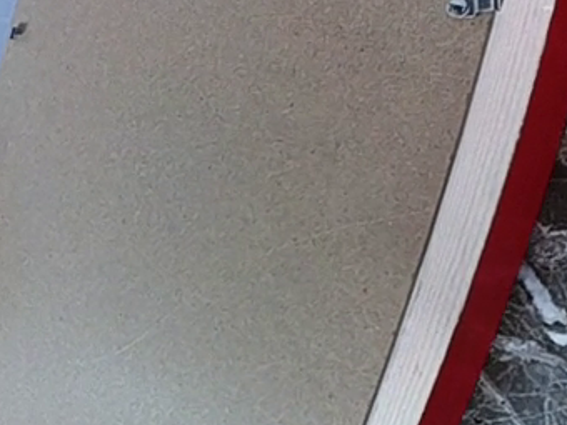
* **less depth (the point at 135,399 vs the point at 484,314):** The point at 484,314.
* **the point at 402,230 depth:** 16.4 centimeters.
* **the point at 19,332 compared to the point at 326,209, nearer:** The point at 326,209.
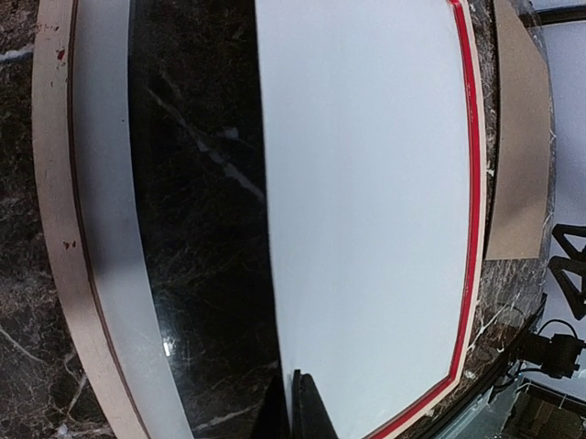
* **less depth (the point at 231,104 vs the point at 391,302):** The point at 231,104.
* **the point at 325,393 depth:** 19.8 centimeters.
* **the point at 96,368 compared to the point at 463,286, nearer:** The point at 96,368.
